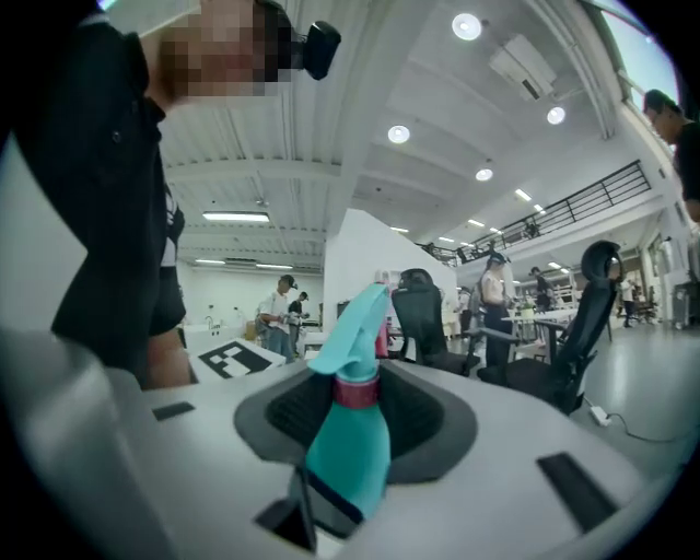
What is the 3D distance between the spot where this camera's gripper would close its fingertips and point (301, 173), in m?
2.186

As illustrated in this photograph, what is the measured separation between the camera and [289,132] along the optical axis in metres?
1.289

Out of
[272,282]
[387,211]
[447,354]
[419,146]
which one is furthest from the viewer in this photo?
[387,211]

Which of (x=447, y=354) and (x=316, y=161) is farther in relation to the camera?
(x=316, y=161)

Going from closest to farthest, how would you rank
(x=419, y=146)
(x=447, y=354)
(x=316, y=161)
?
(x=447, y=354) < (x=316, y=161) < (x=419, y=146)

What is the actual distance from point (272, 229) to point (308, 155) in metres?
2.266

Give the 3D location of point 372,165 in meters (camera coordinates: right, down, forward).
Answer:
(0.515, -3.450, 4.467)

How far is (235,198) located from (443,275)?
553.1 cm

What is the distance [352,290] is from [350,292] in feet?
0.228

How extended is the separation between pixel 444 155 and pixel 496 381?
5.615 meters

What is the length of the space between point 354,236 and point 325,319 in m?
1.949

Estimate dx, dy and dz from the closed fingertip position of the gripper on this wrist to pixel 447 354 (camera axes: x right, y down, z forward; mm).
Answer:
(628, 458, 870)

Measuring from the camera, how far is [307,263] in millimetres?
5113

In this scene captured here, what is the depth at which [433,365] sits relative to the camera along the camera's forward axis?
38.24 inches

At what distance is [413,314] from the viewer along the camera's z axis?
1.123m

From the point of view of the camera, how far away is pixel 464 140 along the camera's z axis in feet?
10.624

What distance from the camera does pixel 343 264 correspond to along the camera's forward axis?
340.7 cm

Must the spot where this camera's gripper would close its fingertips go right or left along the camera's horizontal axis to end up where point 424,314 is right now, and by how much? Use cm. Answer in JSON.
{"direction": "right", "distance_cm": 46.9}

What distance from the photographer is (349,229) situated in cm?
369.3

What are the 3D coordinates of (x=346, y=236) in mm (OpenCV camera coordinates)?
(-204, -933, 3591)

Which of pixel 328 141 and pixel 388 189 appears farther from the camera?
pixel 388 189

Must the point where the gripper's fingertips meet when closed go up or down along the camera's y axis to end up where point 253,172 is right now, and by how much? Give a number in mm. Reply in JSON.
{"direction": "up", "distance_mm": 1355}

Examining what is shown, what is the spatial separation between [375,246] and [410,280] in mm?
2898

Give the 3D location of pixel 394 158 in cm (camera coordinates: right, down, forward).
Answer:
(113.6, -354.5, 416.9)

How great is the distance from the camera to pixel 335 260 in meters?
3.325

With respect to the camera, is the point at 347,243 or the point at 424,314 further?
the point at 347,243

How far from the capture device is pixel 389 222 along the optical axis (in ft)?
20.833
